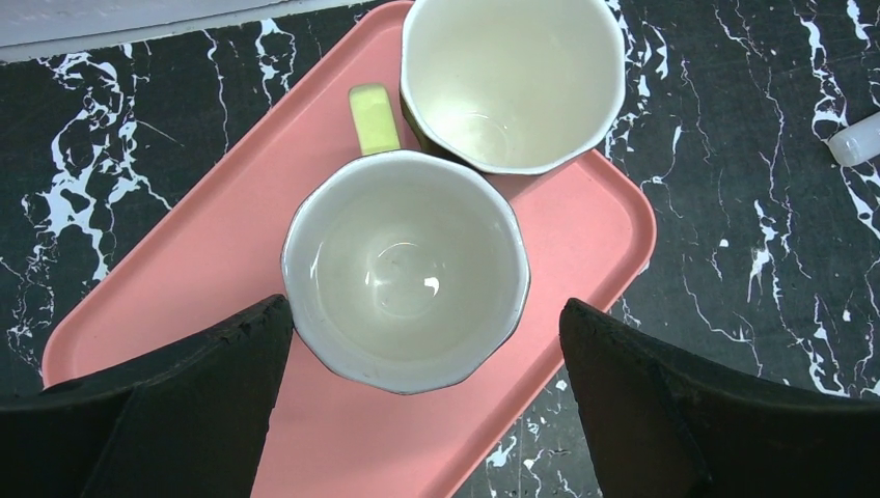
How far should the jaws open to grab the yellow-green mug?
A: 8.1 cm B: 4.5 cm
A
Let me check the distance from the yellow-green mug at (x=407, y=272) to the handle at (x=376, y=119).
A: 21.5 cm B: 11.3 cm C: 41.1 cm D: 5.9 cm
D
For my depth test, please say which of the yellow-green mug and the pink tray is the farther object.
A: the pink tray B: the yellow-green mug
A
